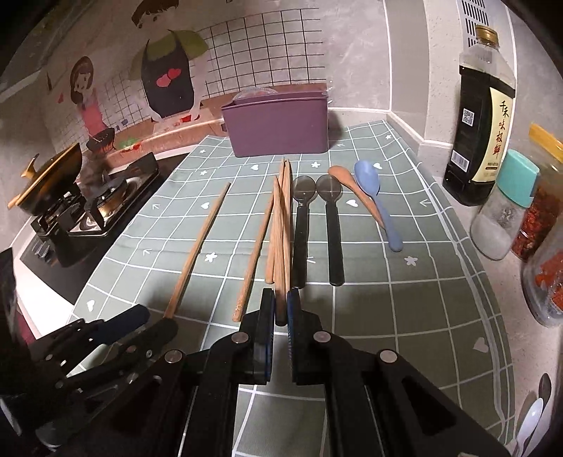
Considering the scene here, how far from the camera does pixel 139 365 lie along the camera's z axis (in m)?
0.095

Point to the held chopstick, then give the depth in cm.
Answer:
(280,252), 19.3 cm

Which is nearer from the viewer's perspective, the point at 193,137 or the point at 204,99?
the point at 204,99

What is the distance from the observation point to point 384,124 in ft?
1.256

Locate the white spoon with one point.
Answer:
(531,425)

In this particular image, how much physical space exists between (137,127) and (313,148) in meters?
0.553

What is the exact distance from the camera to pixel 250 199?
0.934 ft

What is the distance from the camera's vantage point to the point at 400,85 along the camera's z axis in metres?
0.298

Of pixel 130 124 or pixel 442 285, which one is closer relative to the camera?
pixel 442 285

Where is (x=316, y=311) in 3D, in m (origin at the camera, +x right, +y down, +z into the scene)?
(0.028, 0.058, 0.162)

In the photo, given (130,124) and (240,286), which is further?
(130,124)

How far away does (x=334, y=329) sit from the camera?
0.149 meters

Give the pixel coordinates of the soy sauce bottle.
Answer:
(487, 116)

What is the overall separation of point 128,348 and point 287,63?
53.3cm

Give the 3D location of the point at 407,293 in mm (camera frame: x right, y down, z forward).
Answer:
(108, 47, 157)

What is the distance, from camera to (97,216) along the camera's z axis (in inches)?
10.51

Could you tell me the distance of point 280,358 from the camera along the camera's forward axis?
5.46 inches

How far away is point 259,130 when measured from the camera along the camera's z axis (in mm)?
348

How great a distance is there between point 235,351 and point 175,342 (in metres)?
0.124

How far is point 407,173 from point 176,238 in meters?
0.334

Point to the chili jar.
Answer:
(545, 274)
